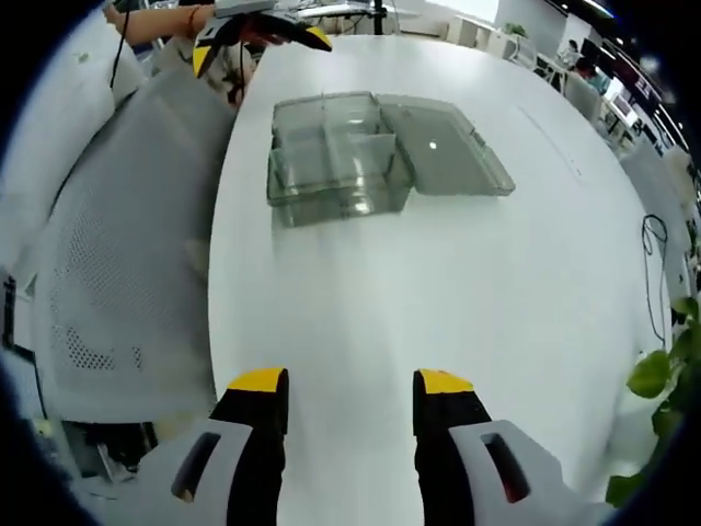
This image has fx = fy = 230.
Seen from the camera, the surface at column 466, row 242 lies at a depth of 196 mm.
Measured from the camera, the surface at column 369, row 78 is 317 mm away.
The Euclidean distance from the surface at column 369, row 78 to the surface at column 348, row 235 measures 340 mm.
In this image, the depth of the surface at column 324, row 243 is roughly 197 mm.
